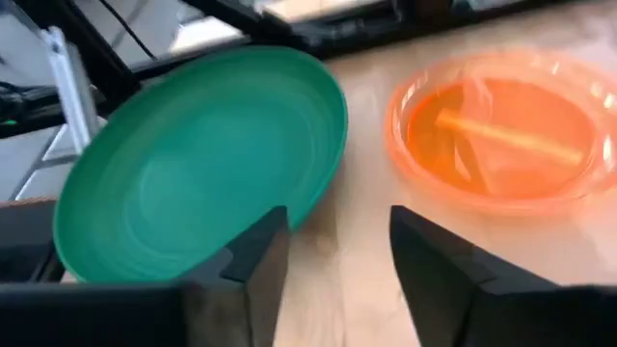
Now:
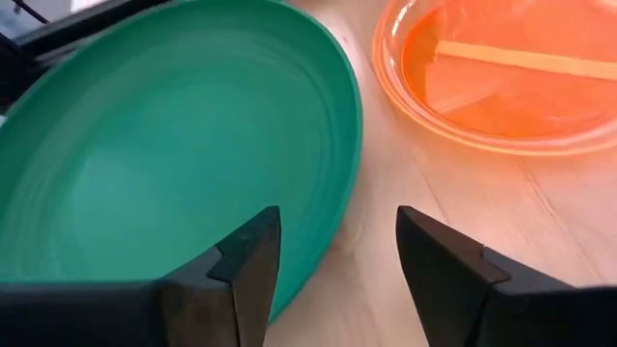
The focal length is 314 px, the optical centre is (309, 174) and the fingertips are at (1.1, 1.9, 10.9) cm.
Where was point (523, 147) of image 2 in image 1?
[490, 203]
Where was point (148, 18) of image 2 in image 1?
[217, 61]
